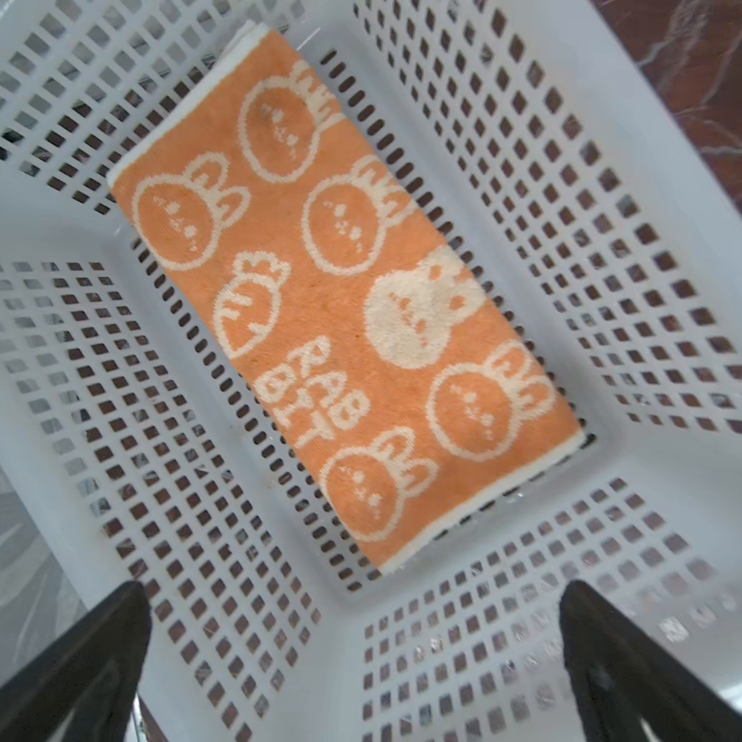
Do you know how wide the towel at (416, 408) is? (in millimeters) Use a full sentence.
Edge to edge, the towel at (416, 408) spans 134 mm.
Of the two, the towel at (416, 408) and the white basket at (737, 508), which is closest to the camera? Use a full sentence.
Between the towel at (416, 408) and the white basket at (737, 508), the one more in the foreground is the white basket.
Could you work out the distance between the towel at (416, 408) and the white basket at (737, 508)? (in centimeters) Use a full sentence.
The vector from the towel at (416, 408) to the white basket at (737, 508) has a length of 14 cm.
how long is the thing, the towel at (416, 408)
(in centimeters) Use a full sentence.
The length of the towel at (416, 408) is about 27 cm.
